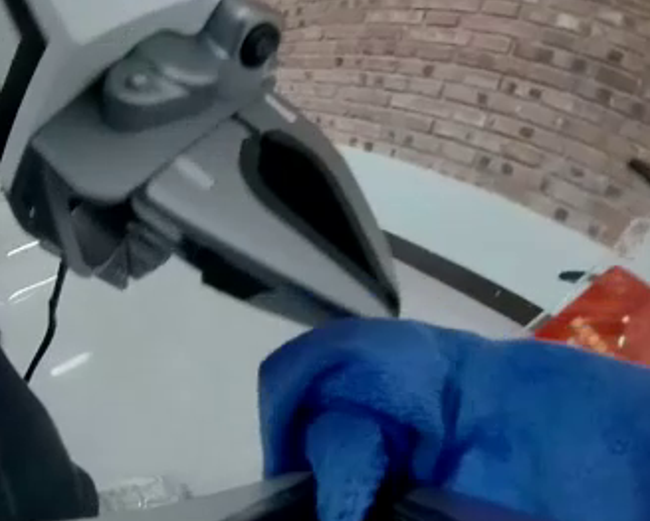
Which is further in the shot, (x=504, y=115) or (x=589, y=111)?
(x=504, y=115)

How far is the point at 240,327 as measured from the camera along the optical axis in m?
0.698

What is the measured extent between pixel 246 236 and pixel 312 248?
0.073ft

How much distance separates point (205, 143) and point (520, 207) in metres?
0.975

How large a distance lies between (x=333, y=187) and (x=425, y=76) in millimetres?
1046

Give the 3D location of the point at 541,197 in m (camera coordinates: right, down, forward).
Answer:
(0.635, -0.218, 0.781)

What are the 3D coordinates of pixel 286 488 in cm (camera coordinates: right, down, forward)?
(-1.4, 7.3, 7.9)

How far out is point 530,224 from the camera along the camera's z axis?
80.9cm

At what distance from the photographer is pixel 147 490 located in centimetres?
31.3

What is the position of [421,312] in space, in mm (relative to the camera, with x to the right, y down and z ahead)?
(281, 145, 840)

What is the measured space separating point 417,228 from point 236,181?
1036mm

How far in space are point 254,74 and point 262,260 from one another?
69 millimetres

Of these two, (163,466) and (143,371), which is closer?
(163,466)

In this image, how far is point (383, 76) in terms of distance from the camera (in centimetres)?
103.0

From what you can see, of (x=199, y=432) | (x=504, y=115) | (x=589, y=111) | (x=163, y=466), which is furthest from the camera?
(x=504, y=115)

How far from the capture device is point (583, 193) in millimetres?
692

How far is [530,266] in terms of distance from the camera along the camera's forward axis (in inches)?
32.11

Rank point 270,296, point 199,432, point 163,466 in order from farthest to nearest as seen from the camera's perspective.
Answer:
point 199,432 > point 163,466 > point 270,296

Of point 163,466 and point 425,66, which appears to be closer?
point 163,466

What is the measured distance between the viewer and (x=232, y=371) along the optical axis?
1.889 ft

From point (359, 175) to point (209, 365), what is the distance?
35.56 inches

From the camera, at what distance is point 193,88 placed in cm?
8.1

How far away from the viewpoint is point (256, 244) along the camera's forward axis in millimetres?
89
